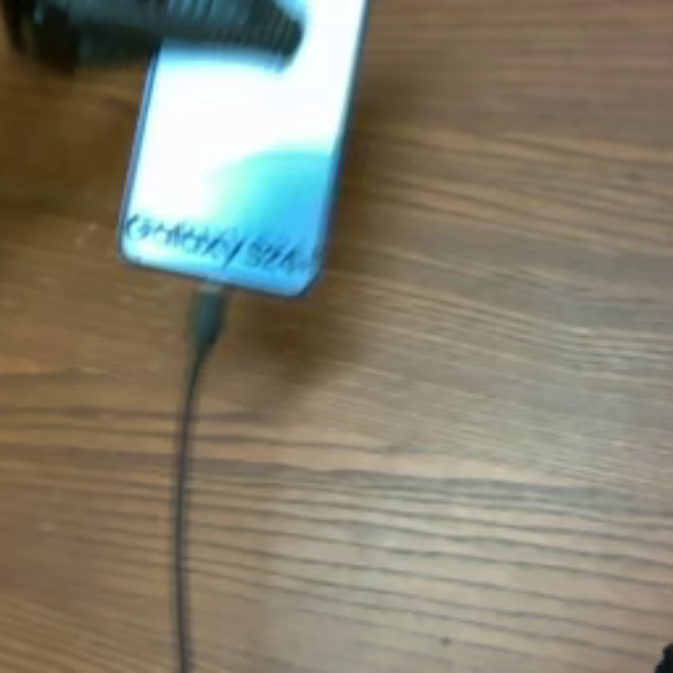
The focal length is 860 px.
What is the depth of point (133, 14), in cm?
28.0
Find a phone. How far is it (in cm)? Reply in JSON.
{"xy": [246, 112], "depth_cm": 30.6}
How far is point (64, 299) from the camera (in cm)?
46.3
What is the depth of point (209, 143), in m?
0.307
